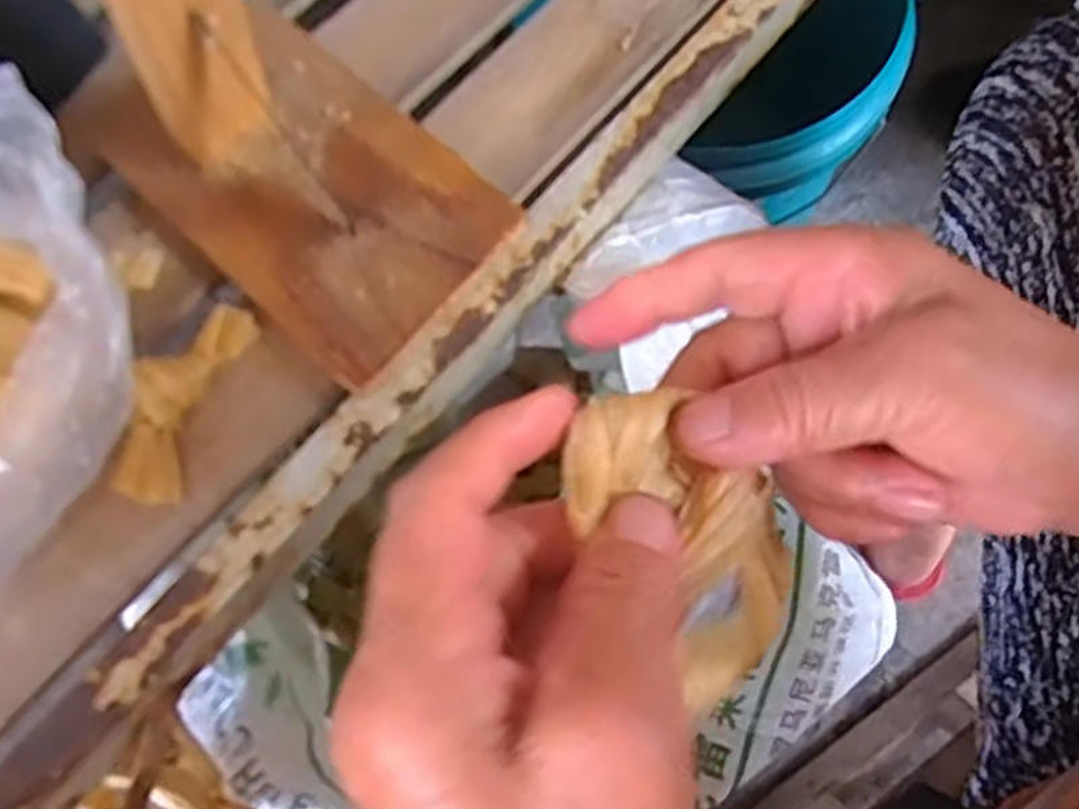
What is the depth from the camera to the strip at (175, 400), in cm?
36.8
